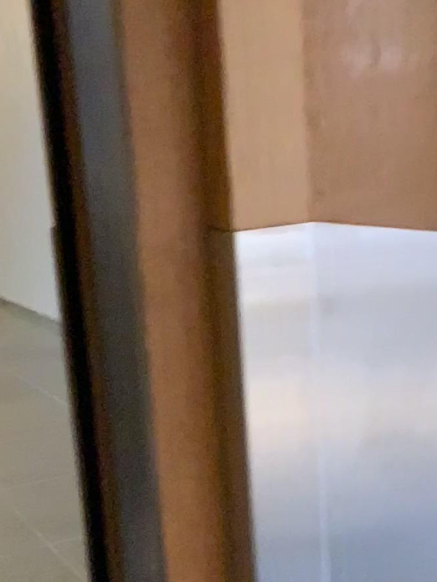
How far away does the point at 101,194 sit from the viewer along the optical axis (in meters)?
0.52

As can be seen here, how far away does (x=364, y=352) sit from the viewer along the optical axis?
0.57 meters

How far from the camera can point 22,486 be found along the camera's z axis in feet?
13.8

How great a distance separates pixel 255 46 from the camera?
52cm

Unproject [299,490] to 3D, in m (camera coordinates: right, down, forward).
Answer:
(0.04, 0.11, 0.56)

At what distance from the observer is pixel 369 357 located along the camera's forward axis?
58cm

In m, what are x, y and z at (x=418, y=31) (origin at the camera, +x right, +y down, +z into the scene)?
(0.11, -0.14, 0.57)

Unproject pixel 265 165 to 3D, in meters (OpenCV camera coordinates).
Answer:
(0.02, -0.06, 0.53)

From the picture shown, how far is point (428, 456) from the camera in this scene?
0.60 m

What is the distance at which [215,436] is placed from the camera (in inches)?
20.5

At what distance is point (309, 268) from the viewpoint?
21.5 inches

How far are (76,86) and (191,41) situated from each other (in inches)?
2.2

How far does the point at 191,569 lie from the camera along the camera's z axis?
0.53m
